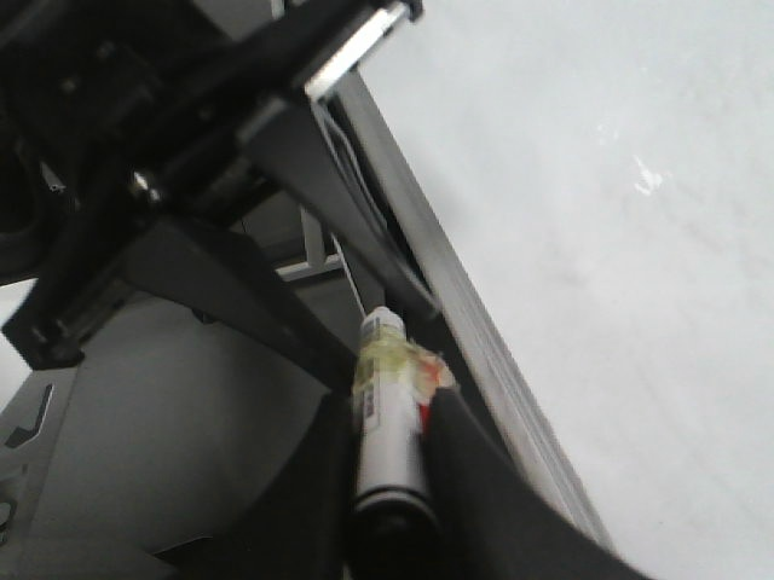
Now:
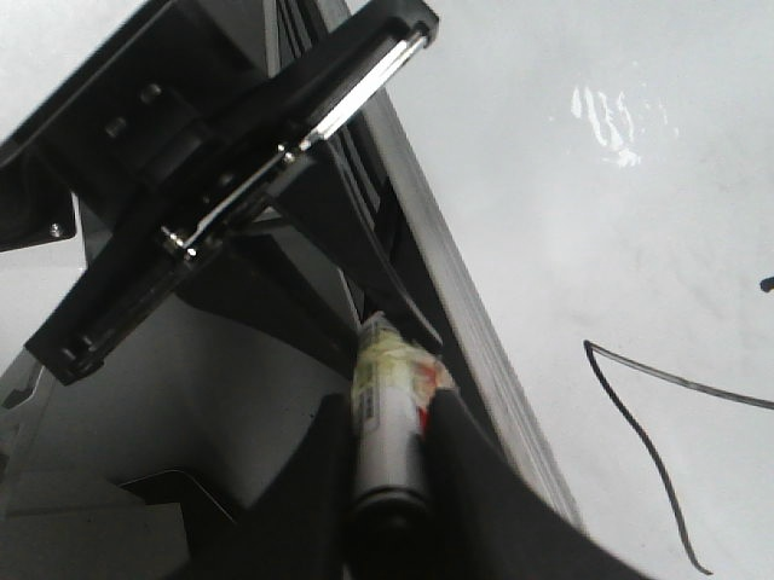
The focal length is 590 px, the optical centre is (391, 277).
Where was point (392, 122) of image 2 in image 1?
[375, 121]
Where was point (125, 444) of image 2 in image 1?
[160, 513]
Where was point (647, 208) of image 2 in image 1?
[629, 152]
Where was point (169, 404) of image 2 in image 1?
[205, 469]
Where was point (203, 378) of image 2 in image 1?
[238, 442]
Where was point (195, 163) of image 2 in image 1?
moved
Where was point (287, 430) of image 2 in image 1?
hidden
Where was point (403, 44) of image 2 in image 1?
moved
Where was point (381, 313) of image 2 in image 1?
moved
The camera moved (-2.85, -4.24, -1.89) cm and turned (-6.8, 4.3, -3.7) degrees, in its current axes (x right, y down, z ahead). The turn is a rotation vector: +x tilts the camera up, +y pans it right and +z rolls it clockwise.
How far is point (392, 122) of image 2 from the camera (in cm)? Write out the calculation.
Match in image 1: (375, 121)
Lens distortion: small
With the camera's turn undone = (375, 121) rotated by (6.8, -4.3, 3.7) degrees = (342, 40)
Parallax in y = 40 - 122 = -82 px
Pixels from centre = 40 - 277 = -237 px
Depth = (focal length * move down - pixels from centre * move ahead) / parallax = (590 * (-4.24) - (-237) * (-1.89)) / (-82) = (-2501.6 - 447.93) / (-82) = -2949.53 / (-82) = 36.0 cm
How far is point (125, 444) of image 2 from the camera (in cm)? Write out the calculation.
Match in image 1: (160, 513)
Lens distortion: small
With the camera's turn undone = (160, 513) rotated by (6.8, -4.3, 3.7) degrees = (105, 425)
Parallax in x = 105 - 125 = -20 px
Pixels from centre = 105 - 391 = -286 px
Depth = (focal length * move right - pixels from centre * move ahead) / parallax = (590 * (-2.85) - (-286) * (-1.89)) / (-20) = (-1681.5 - 540.54) / (-20) = -2222.04 / (-20) = 111.1 cm
